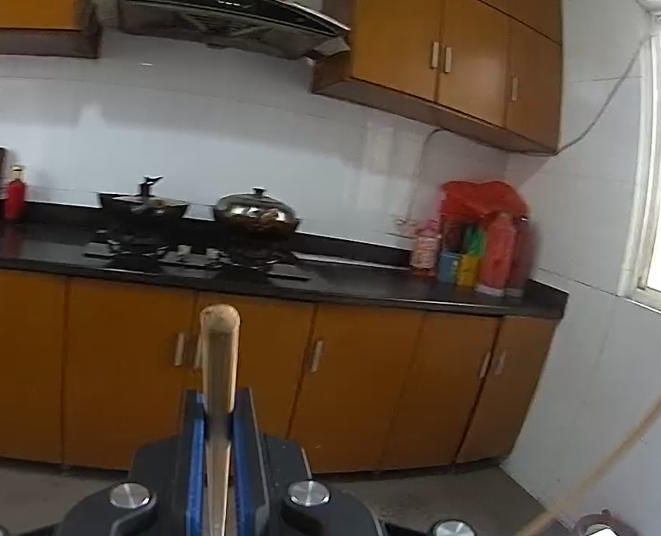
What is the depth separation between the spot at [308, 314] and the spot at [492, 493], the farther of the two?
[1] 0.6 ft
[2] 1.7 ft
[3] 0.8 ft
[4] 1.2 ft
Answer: 4
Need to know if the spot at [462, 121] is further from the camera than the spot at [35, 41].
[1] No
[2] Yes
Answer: 2
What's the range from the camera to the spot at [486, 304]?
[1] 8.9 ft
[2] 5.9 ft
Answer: 2
